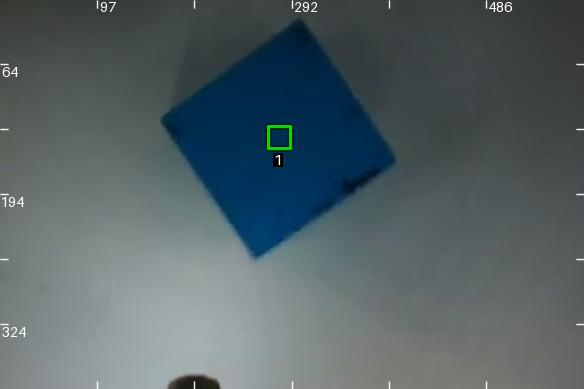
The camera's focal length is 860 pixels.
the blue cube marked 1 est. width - 50 millimeters
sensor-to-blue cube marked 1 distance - 253 millimeters
